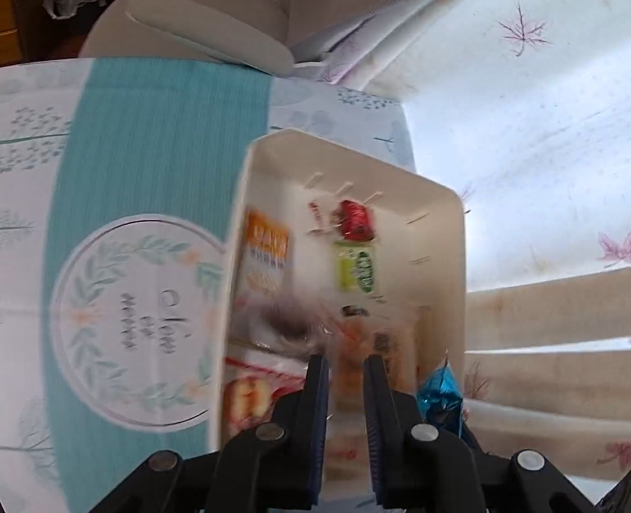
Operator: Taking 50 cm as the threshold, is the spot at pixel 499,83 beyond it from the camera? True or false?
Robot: False
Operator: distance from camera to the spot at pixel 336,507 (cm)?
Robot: It's 32.0 cm away.
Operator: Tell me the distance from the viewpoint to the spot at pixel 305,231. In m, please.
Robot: Somewhere near 0.379 m.
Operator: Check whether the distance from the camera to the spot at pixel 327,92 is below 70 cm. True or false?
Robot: True
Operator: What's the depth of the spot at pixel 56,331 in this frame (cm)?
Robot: The spot at pixel 56,331 sits about 25.2 cm away.
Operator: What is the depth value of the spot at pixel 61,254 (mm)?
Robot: 269 mm, roughly.
